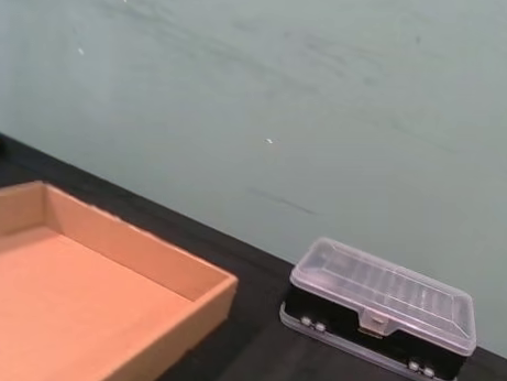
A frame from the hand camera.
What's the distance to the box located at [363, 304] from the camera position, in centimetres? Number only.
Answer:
34.1
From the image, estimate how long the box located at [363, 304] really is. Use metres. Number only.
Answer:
0.153
